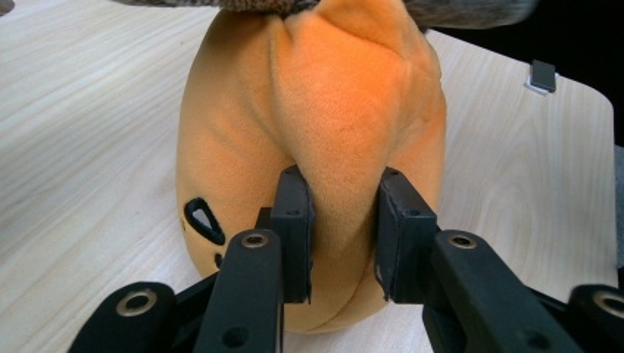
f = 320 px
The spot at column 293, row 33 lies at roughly 94mm from the camera.
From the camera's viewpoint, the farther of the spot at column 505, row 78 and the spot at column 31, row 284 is the spot at column 505, row 78.
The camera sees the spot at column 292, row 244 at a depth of 77mm.
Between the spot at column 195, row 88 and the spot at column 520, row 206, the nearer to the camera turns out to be the spot at column 195, row 88.
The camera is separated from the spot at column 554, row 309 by 61mm.
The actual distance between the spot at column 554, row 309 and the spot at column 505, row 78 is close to 290mm.
